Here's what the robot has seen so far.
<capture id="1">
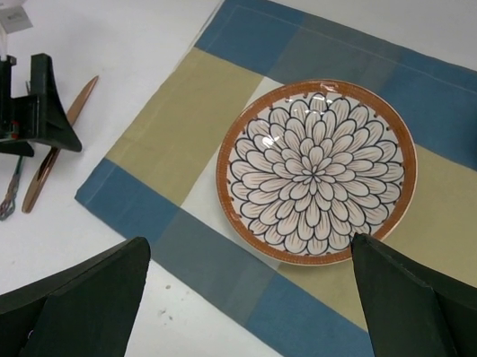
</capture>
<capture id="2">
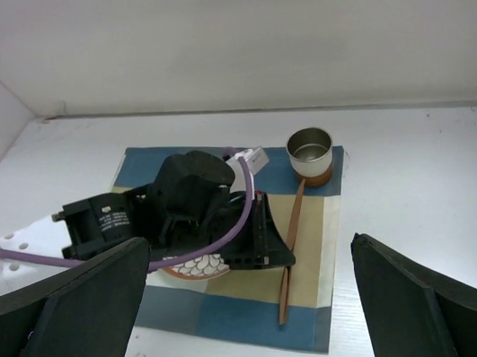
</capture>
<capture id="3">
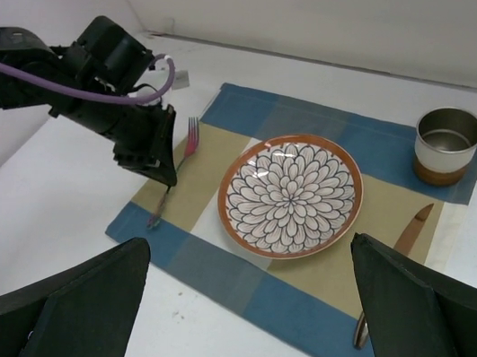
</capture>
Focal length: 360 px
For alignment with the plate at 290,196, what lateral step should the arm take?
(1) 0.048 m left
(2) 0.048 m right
2
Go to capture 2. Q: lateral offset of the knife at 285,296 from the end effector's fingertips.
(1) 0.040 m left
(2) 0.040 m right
2
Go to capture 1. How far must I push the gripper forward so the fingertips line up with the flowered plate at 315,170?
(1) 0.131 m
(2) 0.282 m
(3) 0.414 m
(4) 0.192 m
4
